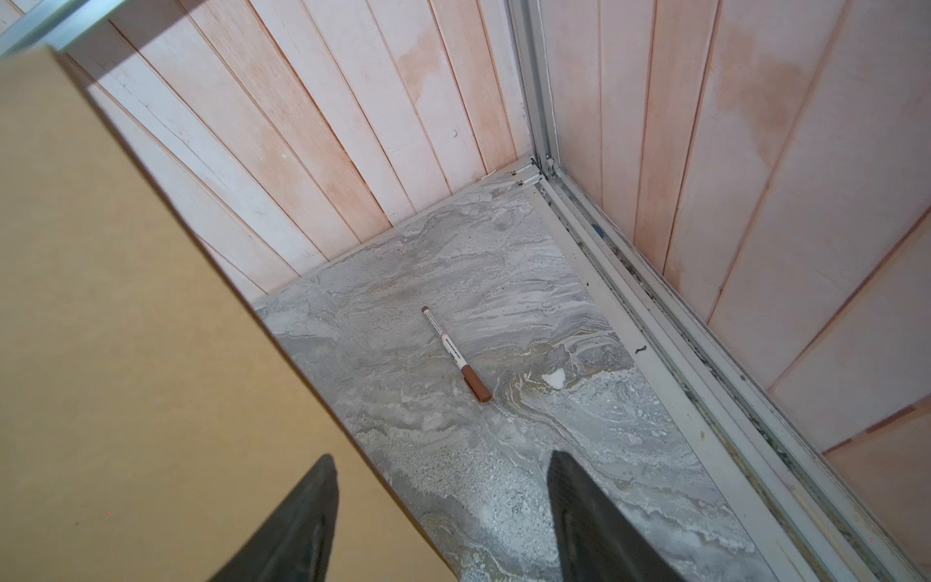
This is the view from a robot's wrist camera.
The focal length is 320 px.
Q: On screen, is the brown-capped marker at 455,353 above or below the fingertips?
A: The brown-capped marker at 455,353 appears above the fingertips in the shot.
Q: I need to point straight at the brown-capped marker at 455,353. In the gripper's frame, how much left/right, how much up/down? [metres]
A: The alignment correction needed for the brown-capped marker at 455,353 in gripper coordinates is 0.007 metres to the right and 0.137 metres down.
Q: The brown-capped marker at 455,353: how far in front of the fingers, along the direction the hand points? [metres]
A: Along the gripper's pointing direction, the brown-capped marker at 455,353 lies ahead of the fingertips by 0.232 metres.
